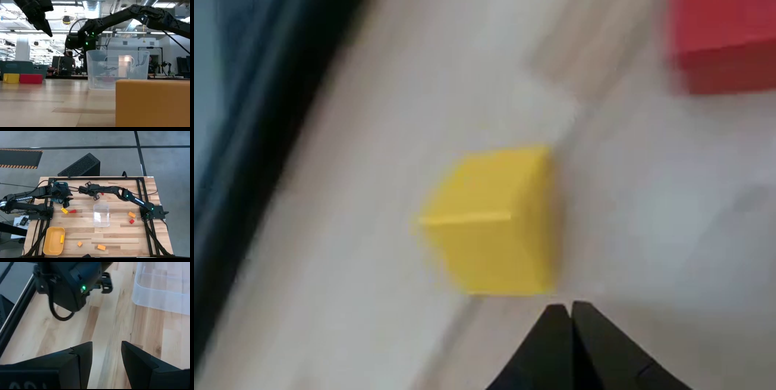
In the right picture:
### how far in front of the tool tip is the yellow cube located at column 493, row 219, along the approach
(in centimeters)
approx. 2 cm

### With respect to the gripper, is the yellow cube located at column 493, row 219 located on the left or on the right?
left

